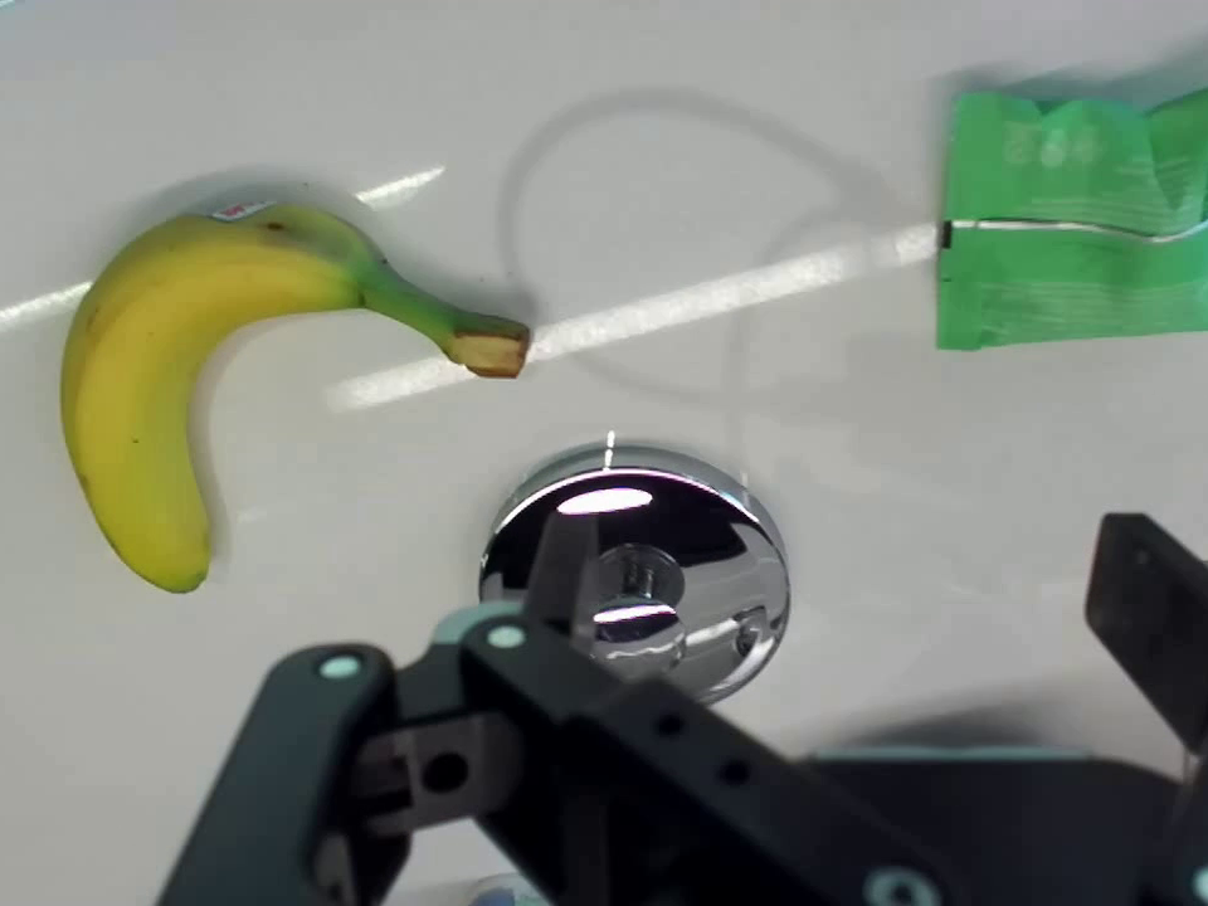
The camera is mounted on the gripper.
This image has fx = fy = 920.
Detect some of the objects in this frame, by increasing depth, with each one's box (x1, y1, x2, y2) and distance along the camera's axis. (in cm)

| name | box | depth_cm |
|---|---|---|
| yellow banana | [60, 204, 530, 591] | 31.1 |
| shiny metal lid | [479, 444, 790, 702] | 37.1 |

